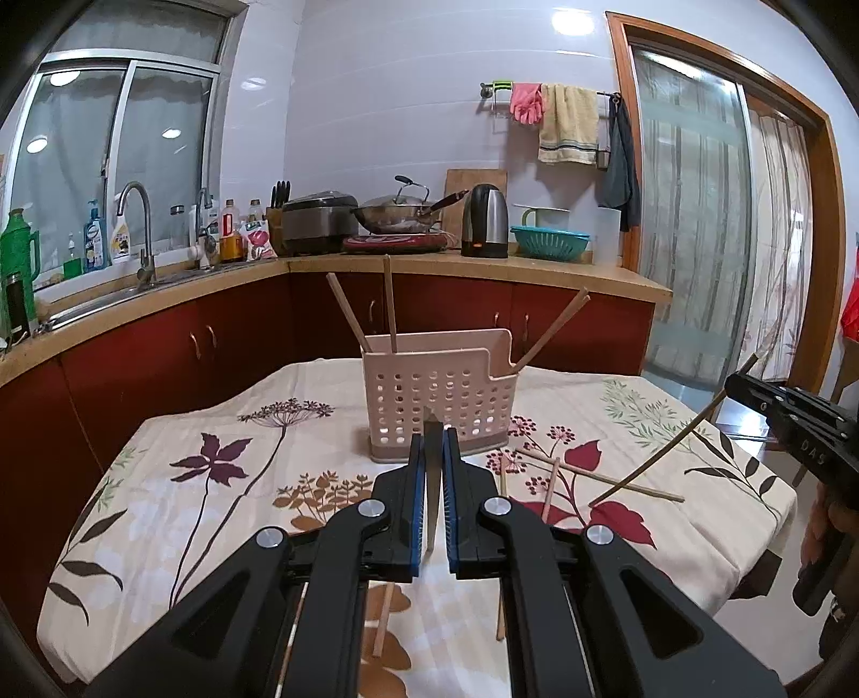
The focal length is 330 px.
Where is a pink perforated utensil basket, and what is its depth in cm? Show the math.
Location: (457, 374)
Edges: (366, 400), (514, 387)
Size in the image = √((514 - 366)² + (400 - 387)²) = 149 px
Physical size ≈ 17.7 cm
Distance = focal length × physical size / size in the image = 330 × 17.7 / 149 = 39.2 cm
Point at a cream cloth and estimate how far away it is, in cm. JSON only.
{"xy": [570, 117], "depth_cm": 89.8}
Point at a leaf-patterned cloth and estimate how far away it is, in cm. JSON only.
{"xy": [282, 454], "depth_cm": 39.0}
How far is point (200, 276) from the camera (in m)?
0.72
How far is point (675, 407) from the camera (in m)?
0.50
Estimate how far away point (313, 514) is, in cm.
30.5
